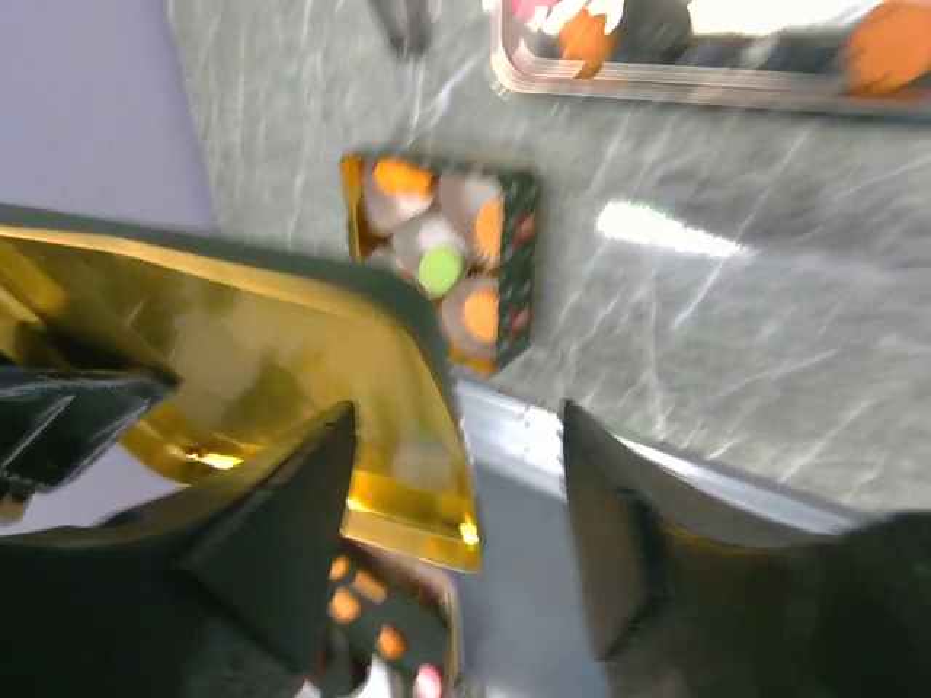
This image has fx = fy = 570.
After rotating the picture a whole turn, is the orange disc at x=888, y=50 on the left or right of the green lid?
right
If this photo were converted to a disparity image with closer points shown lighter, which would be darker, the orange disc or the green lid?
the green lid
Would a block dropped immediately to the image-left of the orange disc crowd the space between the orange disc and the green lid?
yes
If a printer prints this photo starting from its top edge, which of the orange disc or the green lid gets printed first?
the orange disc
